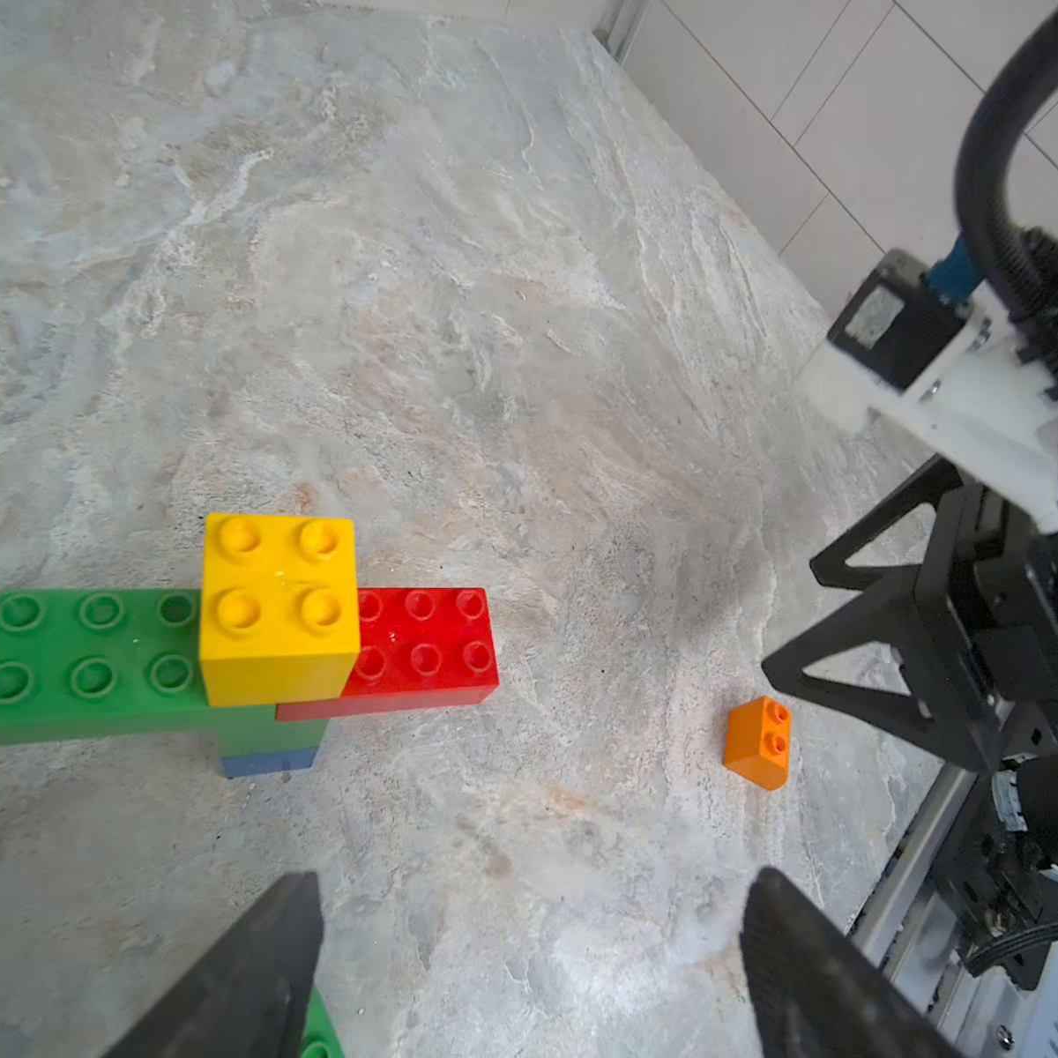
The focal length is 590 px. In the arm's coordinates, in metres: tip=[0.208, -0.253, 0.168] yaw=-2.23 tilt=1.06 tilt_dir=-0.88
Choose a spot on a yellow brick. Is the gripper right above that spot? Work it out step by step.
Yellow brick: pixel (278, 605)
Going straight down, the gripper lands at: (374, 920)
Error right in the picture ≈ -0.047 m
Error up in the picture ≈ 0.049 m
Picture right, in the arm's axes = (cos(yaw), sin(yaw)) = (cos(-2.23), sin(-2.23)) = (-0.612, -0.790)
Picture up, in the arm's axes = (-sin(yaw), cos(yaw)) = (0.790, -0.612)
Move = error right × picture right + error up × picture up = -0.047 × (-0.612, -0.790) + 0.049 × (0.790, -0.612) = (0.067, 0.007) m
Target = tip + move = (0.208, -0.253) + (0.067, 0.007) = (0.275, -0.246) m
Distance to move = √(0.067² + 0.007²) = 0.067 m
Lined up (within 0.02 m)? 0.067 ≥ 0.02, so no
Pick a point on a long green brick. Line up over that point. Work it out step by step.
Long green brick: pixel (77, 660)
Going straight down, the gripper lands at: (374, 920)
Error right in the picture ≈ -0.090 m
Error up in the picture ≈ 0.046 m
Picture right, in the arm's axes = (cos(yaw), sin(yaw)) = (cos(-2.23), sin(-2.23)) = (-0.612, -0.790)
Picture up, in the arm's axes = (-sin(yaw), cos(yaw)) = (0.790, -0.612)
Move = error right × picture right + error up × picture up = -0.090 × (-0.612, -0.790) + 0.046 × (0.790, -0.612) = (0.091, 0.043) m
Target = tip + move = (0.208, -0.253) + (0.091, 0.043) = (0.299, -0.210) m
Distance to move = √(0.091² + 0.043²) = 0.101 m
Lined up already (within 0.02 m)? 0.101 ≥ 0.02, so no
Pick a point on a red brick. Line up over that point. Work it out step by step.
Red brick: pixel (424, 646)
Going straight down, the gripper lands at: (374, 920)
Error right in the picture ≈ -0.010 m (measured parallel to the ground, though from here the point appears right of the landing spot)
Error up in the picture ≈ 0.060 m
Picture right, in the arm's axes = (cos(yaw), sin(yaw)) = (cos(-2.23), sin(-2.23)) = (-0.612, -0.790)
Picture up, in the arm's axes = (-sin(yaw), cos(yaw)) = (0.790, -0.612)
Move = error right × picture right + error up × picture up = -0.010 × (-0.612, -0.790) + 0.060 × (0.790, -0.612) = (0.054, -0.029) m
Target = tip + move = (0.208, -0.253) + (0.054, -0.029) = (0.262, -0.282) m
Distance to move = √(0.054² + (-0.029)²) = 0.061 m
Lined up already (within 0.02 m)? 0.061 ≥ 0.02, so no
